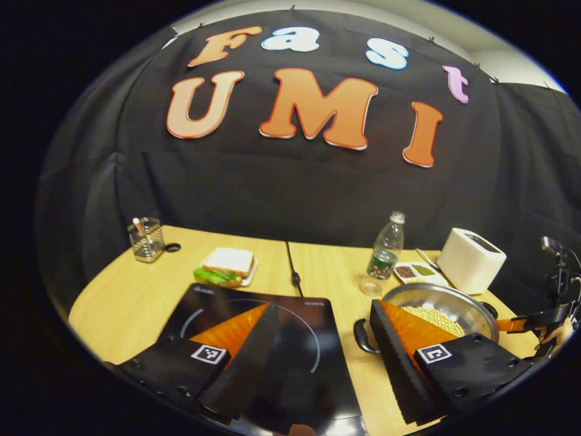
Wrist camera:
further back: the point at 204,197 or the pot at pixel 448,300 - the point at 204,197
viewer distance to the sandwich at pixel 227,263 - 37.2cm
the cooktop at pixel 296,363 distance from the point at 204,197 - 60.6cm
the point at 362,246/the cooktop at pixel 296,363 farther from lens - the point at 362,246
